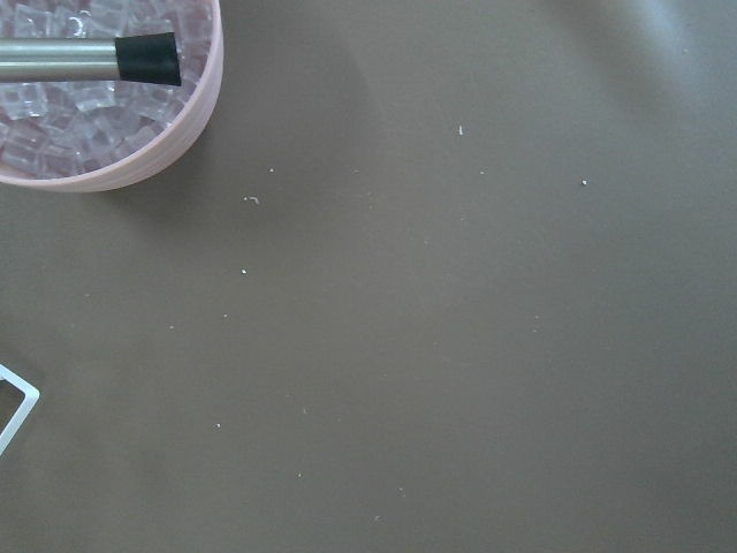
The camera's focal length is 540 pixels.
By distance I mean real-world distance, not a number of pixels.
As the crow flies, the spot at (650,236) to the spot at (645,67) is 5.3 in.
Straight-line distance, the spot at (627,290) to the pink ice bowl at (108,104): 15.1 in.
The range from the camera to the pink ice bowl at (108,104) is 13.9 in.
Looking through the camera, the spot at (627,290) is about 15.4 in away.
